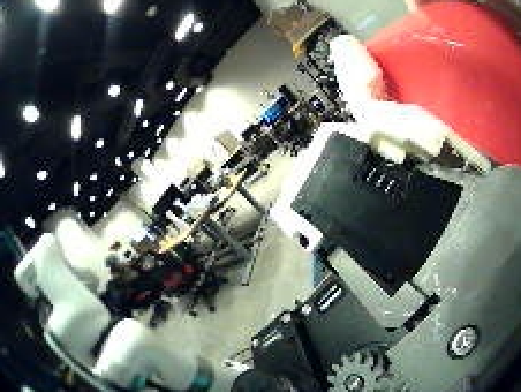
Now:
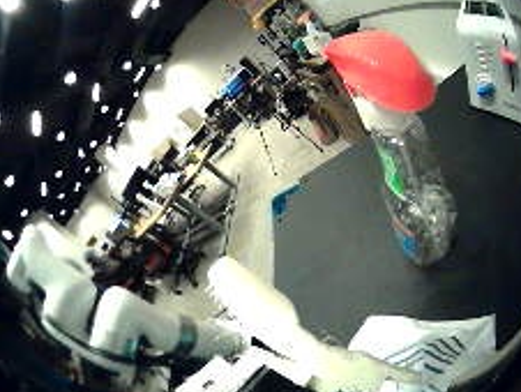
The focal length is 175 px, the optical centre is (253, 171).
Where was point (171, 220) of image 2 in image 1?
[197, 239]
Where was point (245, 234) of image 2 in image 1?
[271, 266]
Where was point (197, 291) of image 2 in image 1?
[213, 316]
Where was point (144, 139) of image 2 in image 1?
[180, 157]
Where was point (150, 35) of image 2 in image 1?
[193, 58]
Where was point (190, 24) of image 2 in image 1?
[231, 49]
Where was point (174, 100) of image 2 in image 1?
[212, 122]
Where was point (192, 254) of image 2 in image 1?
[214, 278]
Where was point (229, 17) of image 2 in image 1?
[270, 44]
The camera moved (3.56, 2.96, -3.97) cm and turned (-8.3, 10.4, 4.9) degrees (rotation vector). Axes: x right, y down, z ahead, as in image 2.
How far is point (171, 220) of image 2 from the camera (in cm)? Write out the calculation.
Match in image 1: (197, 239)
Lens distortion: too large to triangulate
Depth by eye ~ 362.6 cm
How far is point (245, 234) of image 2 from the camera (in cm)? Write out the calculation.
Match in image 1: (271, 266)
Lens distortion: too large to triangulate
Depth by eye ~ 177.3 cm
